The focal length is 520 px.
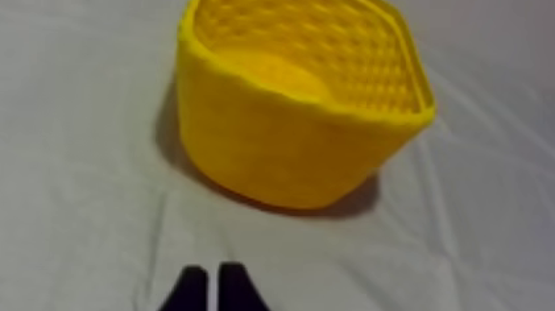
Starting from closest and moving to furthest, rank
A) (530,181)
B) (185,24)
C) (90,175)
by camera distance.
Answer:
(185,24)
(90,175)
(530,181)

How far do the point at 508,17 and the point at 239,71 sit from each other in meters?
0.531

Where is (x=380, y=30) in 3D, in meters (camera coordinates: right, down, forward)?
(0.094, -0.112, 0.448)

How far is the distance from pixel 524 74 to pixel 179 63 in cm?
59.9

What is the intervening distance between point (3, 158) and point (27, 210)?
1.88 inches

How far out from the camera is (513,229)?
445mm

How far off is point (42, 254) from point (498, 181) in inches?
16.83

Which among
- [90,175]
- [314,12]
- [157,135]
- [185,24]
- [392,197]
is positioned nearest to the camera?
[185,24]

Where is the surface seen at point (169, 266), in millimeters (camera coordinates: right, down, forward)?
(-65, 68, 302)

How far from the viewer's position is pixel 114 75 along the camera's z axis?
0.409 m

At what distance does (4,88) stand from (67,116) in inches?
2.38

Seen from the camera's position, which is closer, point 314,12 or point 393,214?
point 393,214

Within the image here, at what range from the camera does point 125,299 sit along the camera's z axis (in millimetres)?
276

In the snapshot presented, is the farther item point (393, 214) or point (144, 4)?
point (144, 4)

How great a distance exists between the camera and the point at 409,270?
36.7cm

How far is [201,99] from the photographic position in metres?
0.305

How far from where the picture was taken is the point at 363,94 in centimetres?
44.8

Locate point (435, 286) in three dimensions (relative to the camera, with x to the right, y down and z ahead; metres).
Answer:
(0.120, 0.097, 0.364)

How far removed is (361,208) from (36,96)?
0.267 m

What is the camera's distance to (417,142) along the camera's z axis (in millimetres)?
485

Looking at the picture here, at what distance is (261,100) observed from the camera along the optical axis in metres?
0.284

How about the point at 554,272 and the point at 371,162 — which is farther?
the point at 554,272

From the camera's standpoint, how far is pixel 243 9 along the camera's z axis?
1.505 ft
